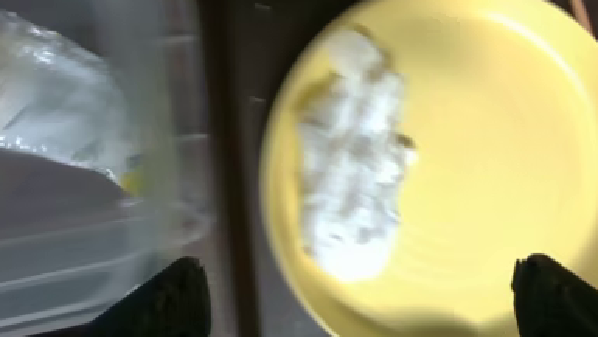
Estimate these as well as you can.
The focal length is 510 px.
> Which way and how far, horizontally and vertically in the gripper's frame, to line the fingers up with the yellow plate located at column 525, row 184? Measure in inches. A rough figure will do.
Move 3 inches to the right and 3 inches down.
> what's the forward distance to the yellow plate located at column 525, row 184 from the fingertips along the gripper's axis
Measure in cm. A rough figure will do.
14 centimeters in the pointing direction.
